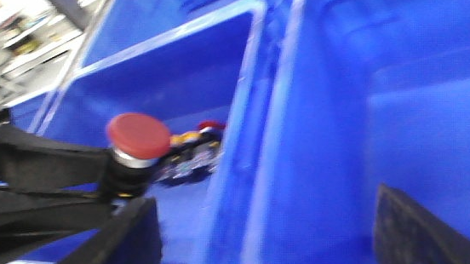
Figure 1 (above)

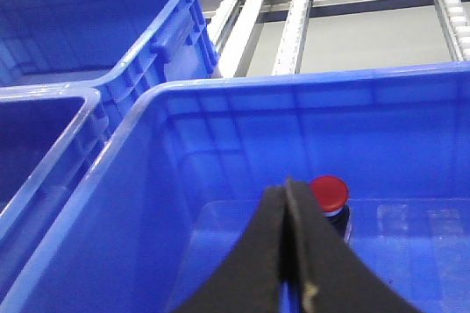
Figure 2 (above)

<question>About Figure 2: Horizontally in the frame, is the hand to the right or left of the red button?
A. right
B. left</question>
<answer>B</answer>
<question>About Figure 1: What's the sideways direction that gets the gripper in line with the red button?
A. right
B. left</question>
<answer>B</answer>
